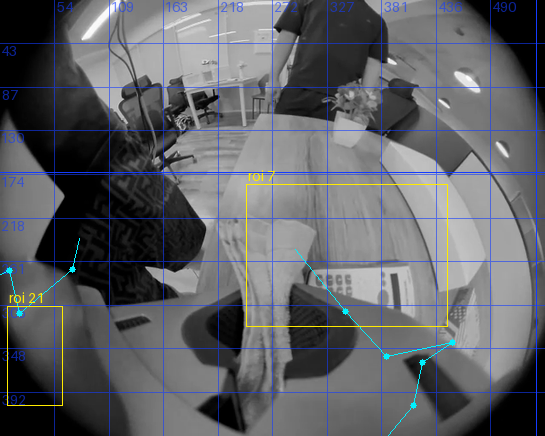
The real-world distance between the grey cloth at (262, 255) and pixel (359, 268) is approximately 12 cm.
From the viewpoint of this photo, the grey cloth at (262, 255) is 11 cm away.
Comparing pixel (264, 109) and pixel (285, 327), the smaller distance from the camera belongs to pixel (285, 327).
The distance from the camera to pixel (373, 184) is 21 cm.
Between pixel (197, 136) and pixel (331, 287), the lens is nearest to pixel (331, 287).
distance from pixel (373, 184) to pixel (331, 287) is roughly 22 cm
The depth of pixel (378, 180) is 22 cm.
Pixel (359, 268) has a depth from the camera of 13 cm.
